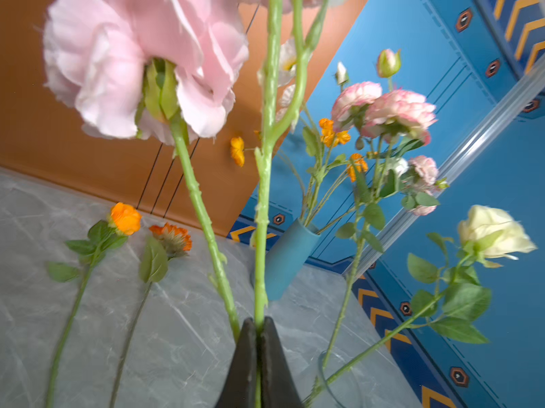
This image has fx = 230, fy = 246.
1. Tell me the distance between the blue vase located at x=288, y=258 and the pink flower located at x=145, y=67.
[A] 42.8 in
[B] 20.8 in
B
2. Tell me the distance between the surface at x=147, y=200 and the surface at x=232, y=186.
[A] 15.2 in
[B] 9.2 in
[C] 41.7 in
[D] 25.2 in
B
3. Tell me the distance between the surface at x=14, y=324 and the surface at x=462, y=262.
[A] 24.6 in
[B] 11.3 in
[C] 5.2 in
A
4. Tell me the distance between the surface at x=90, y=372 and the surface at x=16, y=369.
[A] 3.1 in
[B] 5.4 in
A
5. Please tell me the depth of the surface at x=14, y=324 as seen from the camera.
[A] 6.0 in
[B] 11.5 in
B
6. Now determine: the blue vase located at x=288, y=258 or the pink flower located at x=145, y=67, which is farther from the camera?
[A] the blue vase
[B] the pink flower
A
